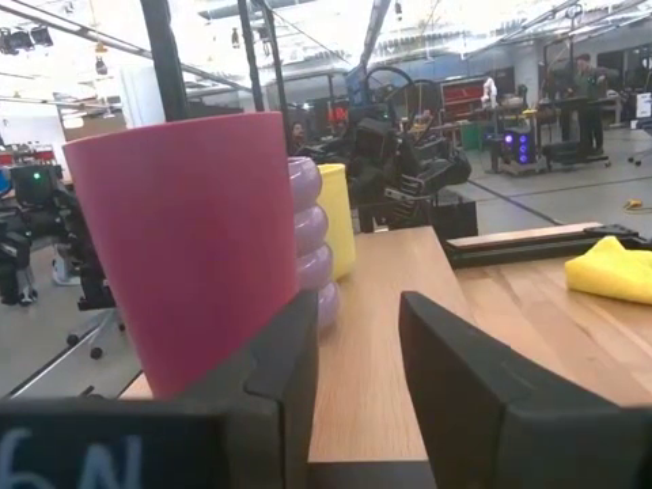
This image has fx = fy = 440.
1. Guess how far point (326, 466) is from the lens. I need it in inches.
6.2 inches.
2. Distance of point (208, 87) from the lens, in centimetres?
506.3 centimetres.
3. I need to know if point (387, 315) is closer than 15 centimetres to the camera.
No.
